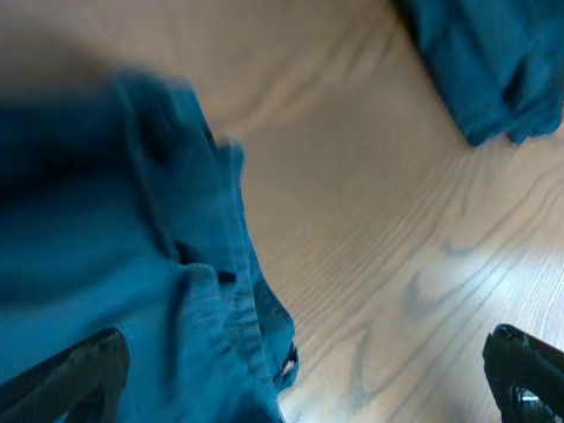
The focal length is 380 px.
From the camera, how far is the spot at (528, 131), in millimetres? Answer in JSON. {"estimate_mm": 454}
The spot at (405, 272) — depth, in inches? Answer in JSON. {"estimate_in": 13.6}
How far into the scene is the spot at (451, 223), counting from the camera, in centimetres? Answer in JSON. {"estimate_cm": 38.9}
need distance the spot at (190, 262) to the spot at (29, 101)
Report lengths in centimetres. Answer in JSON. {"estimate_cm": 13.4}
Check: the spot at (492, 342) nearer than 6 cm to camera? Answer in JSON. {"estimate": false}
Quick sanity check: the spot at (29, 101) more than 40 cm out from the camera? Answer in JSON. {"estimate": false}
